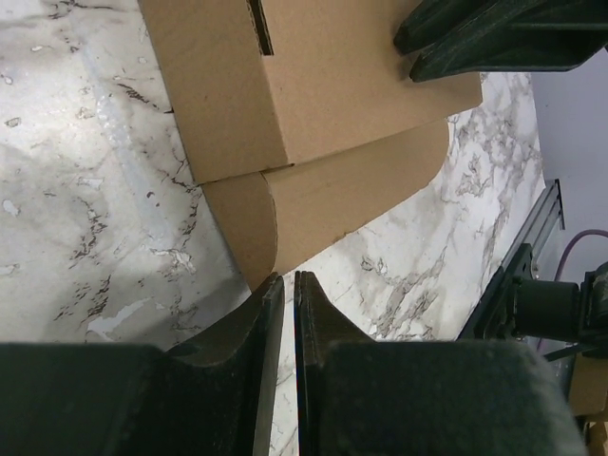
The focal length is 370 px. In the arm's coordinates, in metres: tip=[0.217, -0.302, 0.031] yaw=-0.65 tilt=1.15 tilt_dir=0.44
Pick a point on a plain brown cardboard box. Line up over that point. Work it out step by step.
Plain brown cardboard box: at (332, 90)
Spot straight below the gripper: (255, 277)
Offset right in the image ≈ -0.011 m, ignoring height (the point only appears right of the landing spot because of the viewpoint)
Offset up in the image ≈ 0.064 m
Image right, in the arm's axes = (cos(yaw), sin(yaw)) = (cos(-0.65), sin(-0.65)) = (0.796, -0.605)
Image up, in the arm's axes = (-sin(yaw), cos(yaw)) = (0.605, 0.796)
Move = offset right * image right + offset up * image up = -0.011 * (0.796, -0.605) + 0.064 * (0.605, 0.796) = (0.030, 0.058) m
Target = tip + move = (0.217, -0.302) + (0.030, 0.058) = (0.247, -0.244) m
Distance to move = sqrt(0.030^2 + 0.058^2) = 0.065 m
Already lined up (within 0.02 m)? 0.065 >= 0.02, so no
